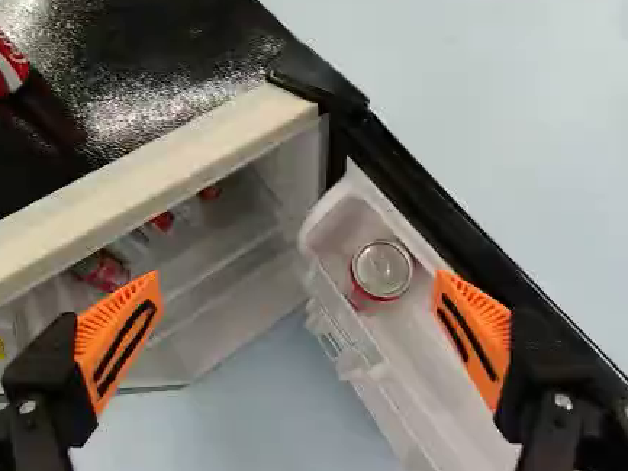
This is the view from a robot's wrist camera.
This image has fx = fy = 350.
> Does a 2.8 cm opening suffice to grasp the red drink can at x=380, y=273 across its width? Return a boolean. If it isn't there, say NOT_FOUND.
false
